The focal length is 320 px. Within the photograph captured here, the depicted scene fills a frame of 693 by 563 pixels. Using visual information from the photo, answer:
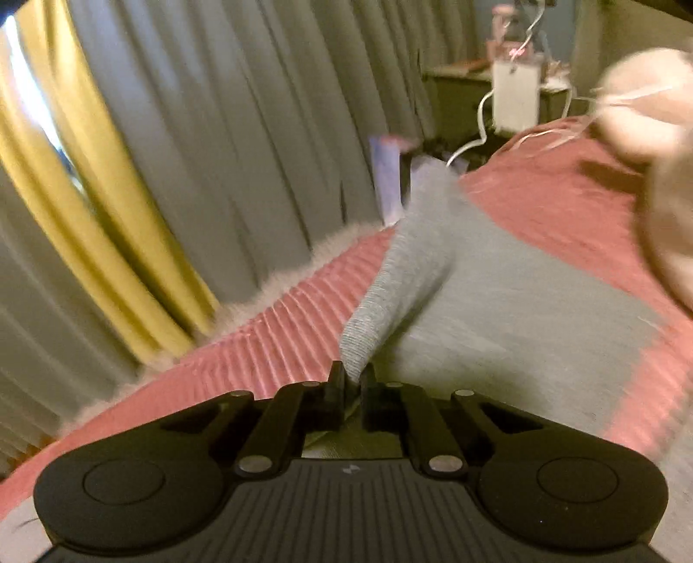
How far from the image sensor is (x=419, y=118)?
0.944 m

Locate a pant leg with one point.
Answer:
(498, 312)

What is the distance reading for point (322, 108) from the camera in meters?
0.798

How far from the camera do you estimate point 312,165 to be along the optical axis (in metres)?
0.893

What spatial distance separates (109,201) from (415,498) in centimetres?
88.3

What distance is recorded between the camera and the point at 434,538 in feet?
0.129

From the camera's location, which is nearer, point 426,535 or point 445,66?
point 426,535

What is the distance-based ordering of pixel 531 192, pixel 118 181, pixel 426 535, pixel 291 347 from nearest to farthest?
pixel 426 535
pixel 291 347
pixel 531 192
pixel 118 181

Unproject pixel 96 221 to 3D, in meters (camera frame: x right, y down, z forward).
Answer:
(-0.665, -0.204, 0.623)

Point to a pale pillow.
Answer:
[663,173]

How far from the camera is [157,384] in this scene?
0.265 m

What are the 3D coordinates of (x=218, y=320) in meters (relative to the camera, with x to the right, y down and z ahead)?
(-0.476, 0.072, 1.069)

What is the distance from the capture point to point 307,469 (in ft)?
0.185

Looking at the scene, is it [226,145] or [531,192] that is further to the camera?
[226,145]

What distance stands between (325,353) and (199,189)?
73.0 cm

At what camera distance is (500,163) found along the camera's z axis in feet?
1.221

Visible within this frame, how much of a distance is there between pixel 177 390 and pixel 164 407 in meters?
0.020

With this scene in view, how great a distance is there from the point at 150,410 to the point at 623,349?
393mm

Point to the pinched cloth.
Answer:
(403, 277)

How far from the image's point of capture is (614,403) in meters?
0.152
